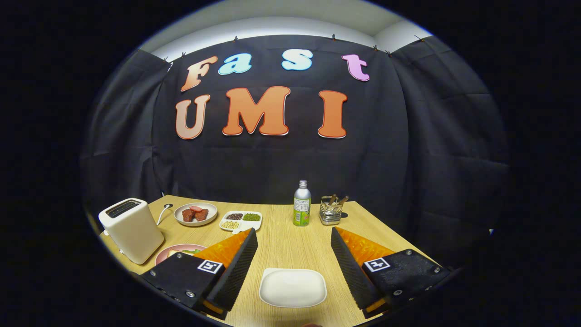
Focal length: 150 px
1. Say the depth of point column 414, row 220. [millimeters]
646 mm
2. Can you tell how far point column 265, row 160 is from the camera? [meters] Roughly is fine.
0.80 m
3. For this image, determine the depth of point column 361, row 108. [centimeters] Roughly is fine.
74 cm
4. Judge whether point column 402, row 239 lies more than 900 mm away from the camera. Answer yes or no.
no
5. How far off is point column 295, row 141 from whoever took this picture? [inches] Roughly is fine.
31 in
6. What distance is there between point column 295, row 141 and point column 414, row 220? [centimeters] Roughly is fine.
93 cm
